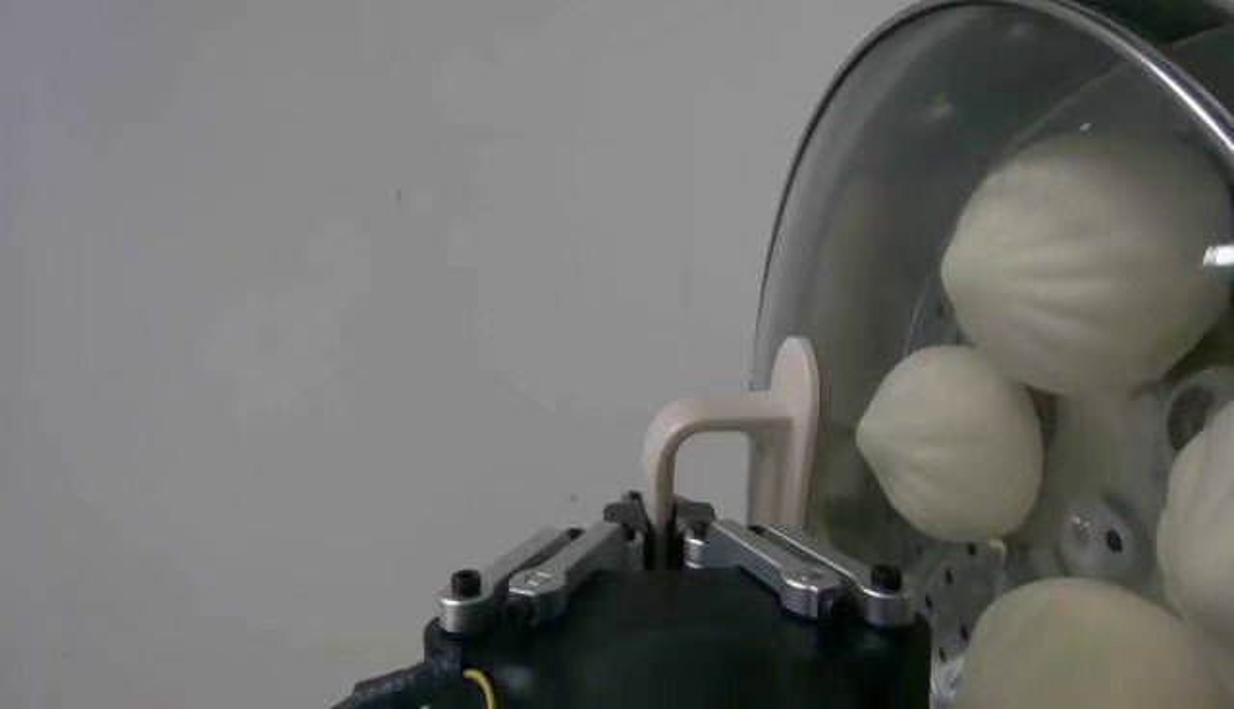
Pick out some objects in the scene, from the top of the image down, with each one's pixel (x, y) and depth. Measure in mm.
- white steamed bun: [1073, 266]; 168 mm
- white steamed bun: [953, 444]; 228 mm
- white steamed bun: [1061, 642]; 172 mm

